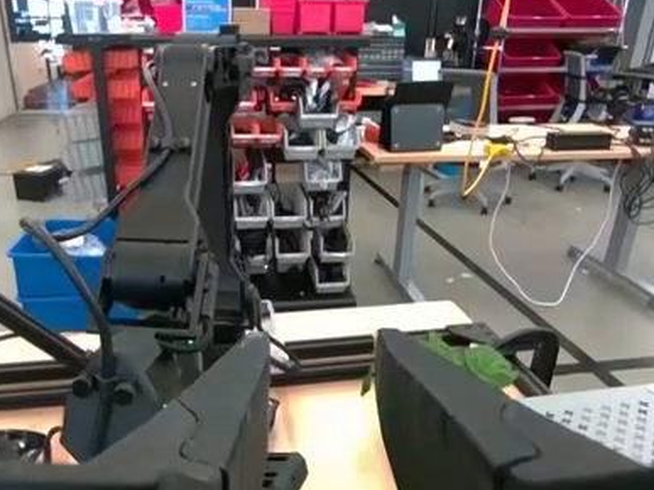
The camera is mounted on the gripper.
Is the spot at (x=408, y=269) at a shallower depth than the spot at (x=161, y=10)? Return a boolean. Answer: false
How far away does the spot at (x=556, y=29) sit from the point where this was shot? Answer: around 4.63m
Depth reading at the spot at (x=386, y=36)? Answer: around 4.57m
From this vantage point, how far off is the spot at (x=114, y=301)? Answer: around 0.37m
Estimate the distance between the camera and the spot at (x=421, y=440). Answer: around 0.08m
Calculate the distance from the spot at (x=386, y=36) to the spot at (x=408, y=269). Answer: around 2.50m
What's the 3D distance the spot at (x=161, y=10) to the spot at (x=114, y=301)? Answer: around 2.08m
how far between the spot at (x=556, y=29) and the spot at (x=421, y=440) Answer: around 5.20m
